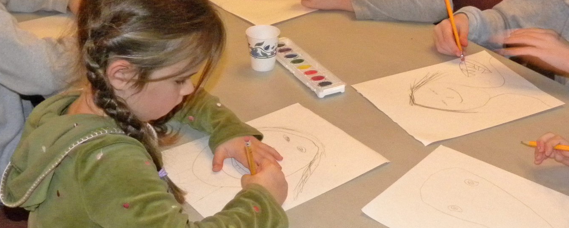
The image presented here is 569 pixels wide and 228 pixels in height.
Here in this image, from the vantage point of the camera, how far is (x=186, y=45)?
3.11 feet

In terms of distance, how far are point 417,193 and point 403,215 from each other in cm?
6

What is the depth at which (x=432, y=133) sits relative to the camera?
1206mm

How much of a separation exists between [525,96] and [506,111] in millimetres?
82

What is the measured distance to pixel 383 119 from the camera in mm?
1260

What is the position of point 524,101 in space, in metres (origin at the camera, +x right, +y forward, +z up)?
(0.46, 1.31, 0.02)

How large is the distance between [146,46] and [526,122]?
0.72 metres

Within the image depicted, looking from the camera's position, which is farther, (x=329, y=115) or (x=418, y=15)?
(x=418, y=15)

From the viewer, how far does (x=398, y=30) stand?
162 cm

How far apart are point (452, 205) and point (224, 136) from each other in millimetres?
382

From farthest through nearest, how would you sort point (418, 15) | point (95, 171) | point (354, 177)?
point (418, 15) → point (354, 177) → point (95, 171)

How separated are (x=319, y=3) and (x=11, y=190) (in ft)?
3.14

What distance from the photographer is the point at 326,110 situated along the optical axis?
1290 millimetres

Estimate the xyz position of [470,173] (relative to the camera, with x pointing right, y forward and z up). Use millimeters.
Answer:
(299, 1102, -96)

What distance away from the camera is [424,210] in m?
1.02

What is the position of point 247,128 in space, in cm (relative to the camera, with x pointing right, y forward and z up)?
(-6, 116, -2)

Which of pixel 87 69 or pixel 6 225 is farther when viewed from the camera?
pixel 6 225

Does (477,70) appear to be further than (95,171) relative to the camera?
Yes

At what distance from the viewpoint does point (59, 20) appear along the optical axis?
1.69 metres

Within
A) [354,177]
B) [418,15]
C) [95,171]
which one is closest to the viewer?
[95,171]

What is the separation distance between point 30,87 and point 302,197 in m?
0.69

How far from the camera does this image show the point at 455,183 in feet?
3.54

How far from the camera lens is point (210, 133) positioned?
3.92 feet
